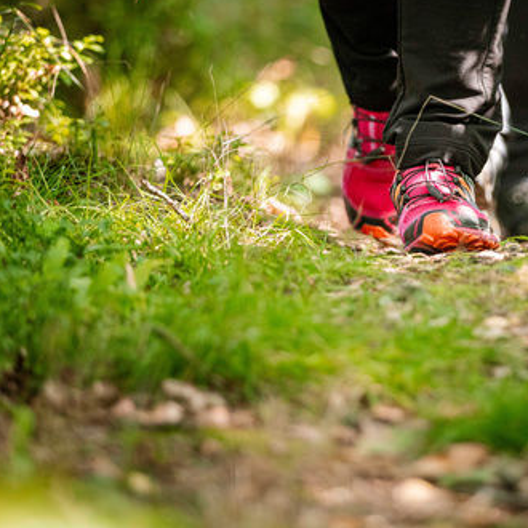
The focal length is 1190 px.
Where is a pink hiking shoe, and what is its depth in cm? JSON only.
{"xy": [370, 176], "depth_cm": 130.4}
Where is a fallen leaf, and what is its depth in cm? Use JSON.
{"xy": [452, 461], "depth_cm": 76.9}
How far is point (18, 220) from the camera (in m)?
0.988
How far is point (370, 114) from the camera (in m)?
1.263
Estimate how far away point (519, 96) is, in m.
1.395
